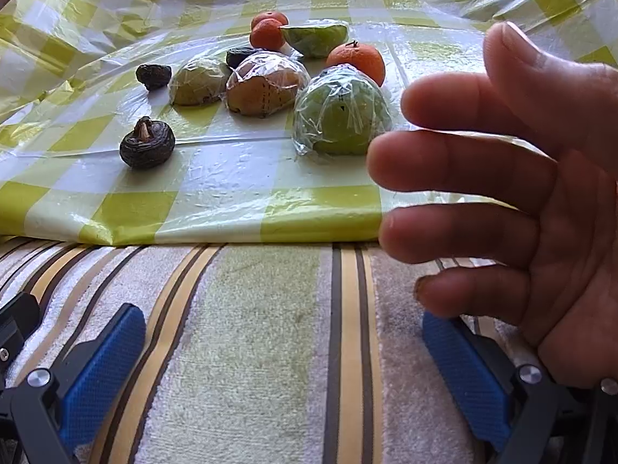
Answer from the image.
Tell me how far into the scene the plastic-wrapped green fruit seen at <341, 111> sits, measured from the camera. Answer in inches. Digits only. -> 7.1
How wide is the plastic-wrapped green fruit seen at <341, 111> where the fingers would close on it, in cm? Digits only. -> 5.6
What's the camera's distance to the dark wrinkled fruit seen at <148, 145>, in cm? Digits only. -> 20.3
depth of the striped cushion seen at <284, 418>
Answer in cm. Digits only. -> 8.7
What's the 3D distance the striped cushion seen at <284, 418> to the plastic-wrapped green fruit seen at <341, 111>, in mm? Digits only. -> 153
